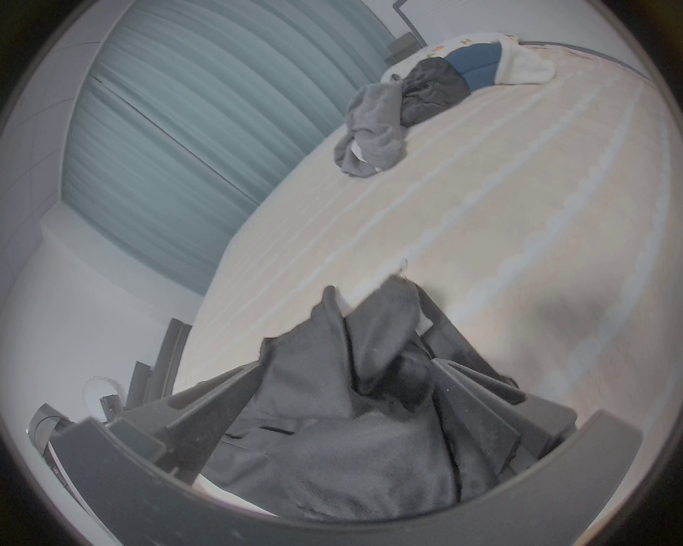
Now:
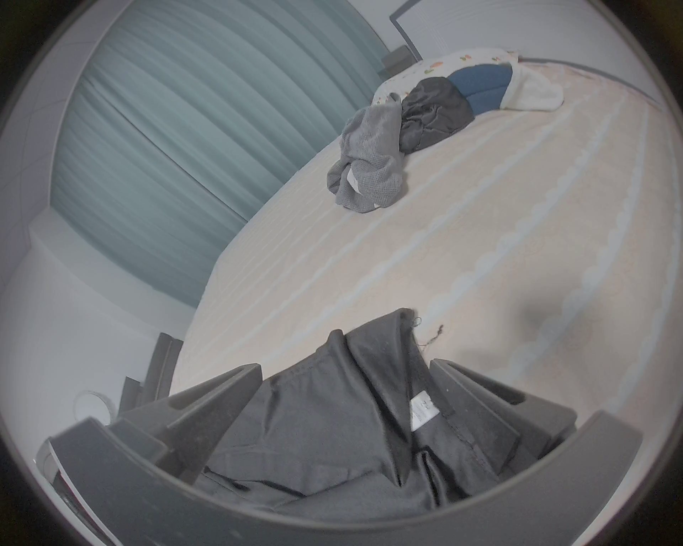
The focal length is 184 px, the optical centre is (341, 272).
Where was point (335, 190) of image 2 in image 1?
[341, 162]
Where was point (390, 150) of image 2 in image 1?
[390, 121]
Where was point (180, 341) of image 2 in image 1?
[190, 326]
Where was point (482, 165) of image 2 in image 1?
[472, 128]
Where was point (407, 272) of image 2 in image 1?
[402, 214]
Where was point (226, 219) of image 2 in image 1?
[239, 204]
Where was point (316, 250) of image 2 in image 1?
[322, 213]
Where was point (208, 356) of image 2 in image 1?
[218, 325]
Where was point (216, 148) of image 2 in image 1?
[227, 136]
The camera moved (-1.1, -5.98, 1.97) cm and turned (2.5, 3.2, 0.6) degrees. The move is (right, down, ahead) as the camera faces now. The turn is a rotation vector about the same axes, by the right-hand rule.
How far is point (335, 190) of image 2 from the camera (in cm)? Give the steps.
In image 1: (341, 162)
Lens distortion: too large to triangulate
Depth ≈ 40.9 cm
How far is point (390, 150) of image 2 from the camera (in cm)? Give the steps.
In image 1: (390, 121)
Lens distortion: too large to triangulate
Depth ≈ 26.6 cm
